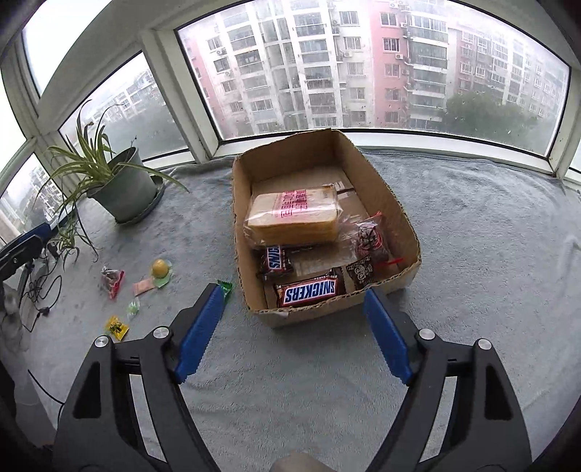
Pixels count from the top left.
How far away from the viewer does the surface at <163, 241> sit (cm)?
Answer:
34.1 cm.
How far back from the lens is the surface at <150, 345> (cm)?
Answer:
5.9 cm.
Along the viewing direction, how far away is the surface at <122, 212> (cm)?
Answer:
36.7 cm.
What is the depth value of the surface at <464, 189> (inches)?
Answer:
11.1 in.
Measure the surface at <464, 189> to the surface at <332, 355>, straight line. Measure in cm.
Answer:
32.1 cm.
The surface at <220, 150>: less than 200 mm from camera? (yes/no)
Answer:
No.
